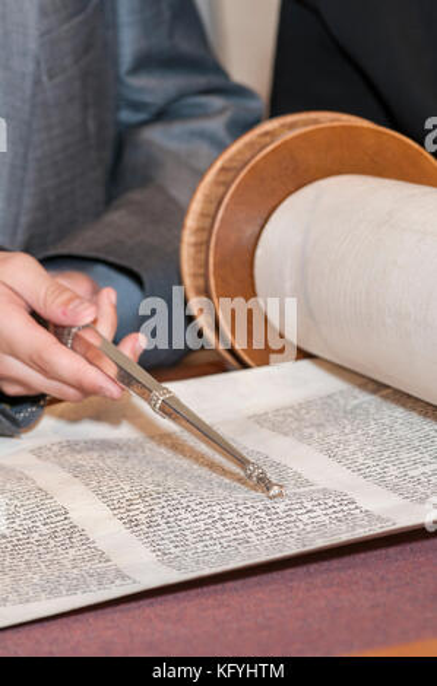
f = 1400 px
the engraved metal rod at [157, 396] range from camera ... 32 inches
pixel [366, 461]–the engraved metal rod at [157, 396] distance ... 5 inches
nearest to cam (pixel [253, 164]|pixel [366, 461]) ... pixel [366, 461]
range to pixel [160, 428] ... 36 inches
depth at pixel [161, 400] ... 32 inches
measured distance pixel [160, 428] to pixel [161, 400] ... 4 inches
